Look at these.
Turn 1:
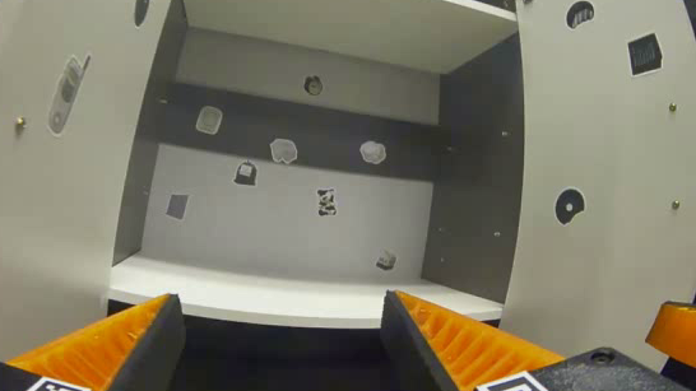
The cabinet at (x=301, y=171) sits 27.5 in from the camera.
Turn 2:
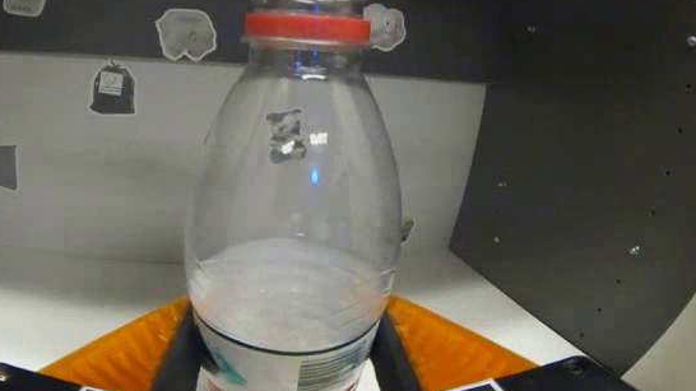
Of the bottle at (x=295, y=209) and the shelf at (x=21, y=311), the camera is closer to the bottle.
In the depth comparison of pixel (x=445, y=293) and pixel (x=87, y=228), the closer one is pixel (x=87, y=228).
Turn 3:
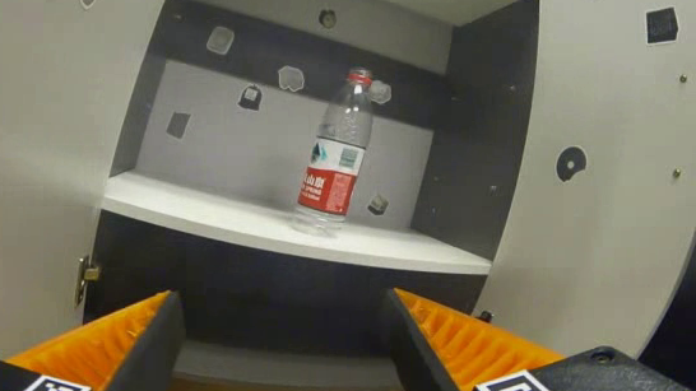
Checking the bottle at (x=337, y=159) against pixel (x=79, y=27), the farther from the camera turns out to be the bottle at (x=337, y=159).
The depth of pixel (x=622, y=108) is 14.2 in.
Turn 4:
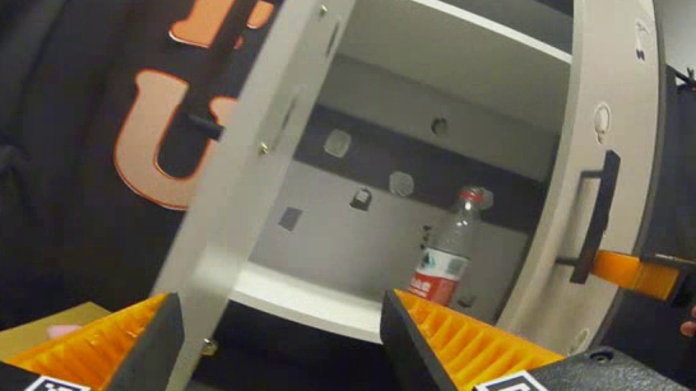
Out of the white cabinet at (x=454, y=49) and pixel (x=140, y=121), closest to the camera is the white cabinet at (x=454, y=49).
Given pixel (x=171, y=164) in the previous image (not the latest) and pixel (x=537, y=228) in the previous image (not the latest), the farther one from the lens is pixel (x=171, y=164) in the previous image (not the latest).
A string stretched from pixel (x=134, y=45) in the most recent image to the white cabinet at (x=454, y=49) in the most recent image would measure 29.9 in.
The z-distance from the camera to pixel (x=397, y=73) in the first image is 29.5 in.
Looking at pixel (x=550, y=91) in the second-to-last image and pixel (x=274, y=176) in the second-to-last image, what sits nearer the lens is pixel (x=550, y=91) in the second-to-last image.
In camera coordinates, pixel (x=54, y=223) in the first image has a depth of 8.3 in.
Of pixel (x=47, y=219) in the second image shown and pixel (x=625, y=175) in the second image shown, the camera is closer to pixel (x=625, y=175) in the second image shown.
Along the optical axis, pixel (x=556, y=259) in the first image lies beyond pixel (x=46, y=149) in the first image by 10.1 in.
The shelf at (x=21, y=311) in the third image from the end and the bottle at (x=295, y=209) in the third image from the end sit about 11.8 in from each other.
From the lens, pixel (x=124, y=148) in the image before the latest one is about 18.8 in away.
